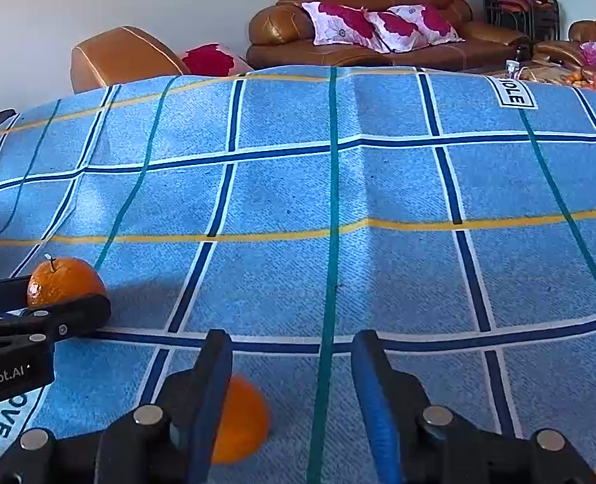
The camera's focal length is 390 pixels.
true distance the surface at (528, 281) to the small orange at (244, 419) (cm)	15.8
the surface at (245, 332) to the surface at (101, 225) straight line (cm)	15.3
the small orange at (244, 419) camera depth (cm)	12.6
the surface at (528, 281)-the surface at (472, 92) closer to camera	surface at (528, 281)
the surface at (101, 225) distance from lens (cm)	26.2
